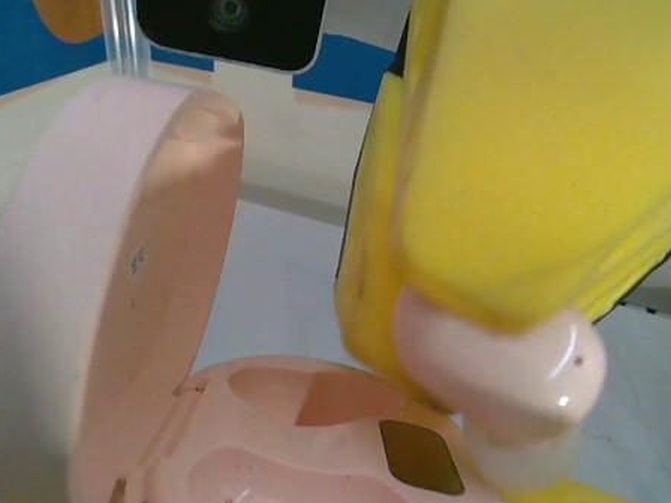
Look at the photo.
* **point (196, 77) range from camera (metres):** 0.765
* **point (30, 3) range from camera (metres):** 0.633
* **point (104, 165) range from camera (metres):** 0.054
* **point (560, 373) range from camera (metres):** 0.052
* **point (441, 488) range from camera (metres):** 0.066
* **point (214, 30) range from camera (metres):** 0.130
